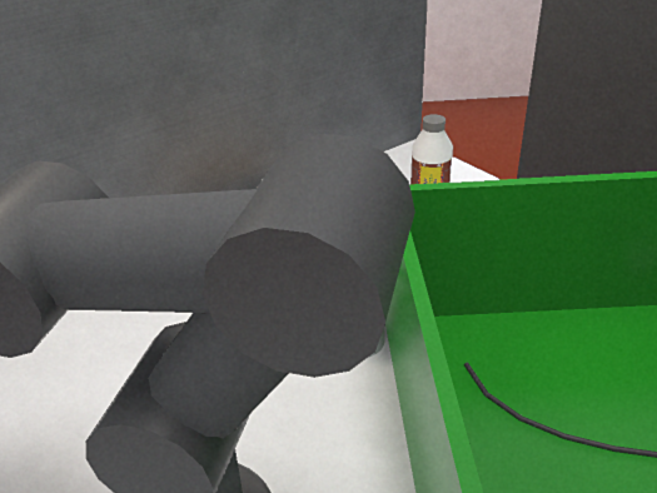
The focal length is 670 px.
Seen from the camera, which is farther off, the bottle at (432, 153) or pixel (175, 482)?
Answer:
the bottle at (432, 153)
What's the distance from my viewpoint to pixel (120, 299)?
Answer:
14.7 inches
From where the camera stands, is pixel (469, 436) or pixel (546, 168) closer?
Answer:
pixel (469, 436)
Kindly provide the distance between pixel (93, 397) and the bottle at (432, 153).
Answer:
20.5 inches
Compute the depth of pixel (514, 325) in camera coordinates.
Answer:
29.6 inches
Depth to pixel (640, 217), please.
Answer:
27.7 inches
Depth estimate for pixel (93, 397), please.
Answer:
26.9 inches
Roughly how far is pixel (469, 436) from pixel (120, 299) in the actual scene?
Answer:
15.1 inches
